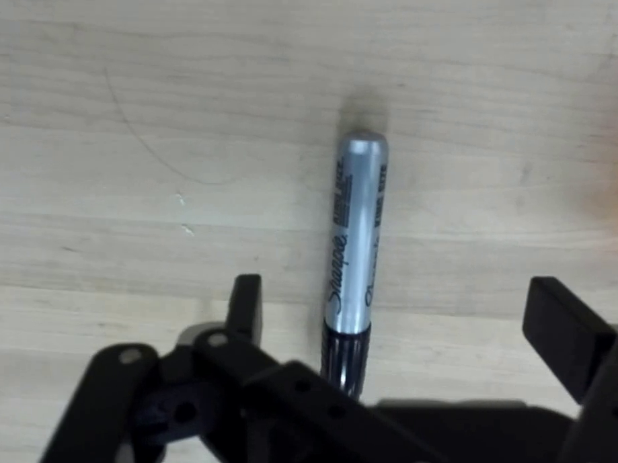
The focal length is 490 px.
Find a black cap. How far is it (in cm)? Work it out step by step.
Pixel: (343, 347)
Edge pixels: (321, 360), (365, 363)
Apparent span = sqrt((365 - 321)^2 + (363 - 360)^2) = 44 px
Real span ≈ 2.1 cm
Depth = focal length * real span / apparent span = 490 * 2.1 / 44 = 23.4 cm
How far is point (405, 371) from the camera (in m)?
0.267
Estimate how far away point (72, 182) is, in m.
0.223
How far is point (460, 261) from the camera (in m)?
0.233
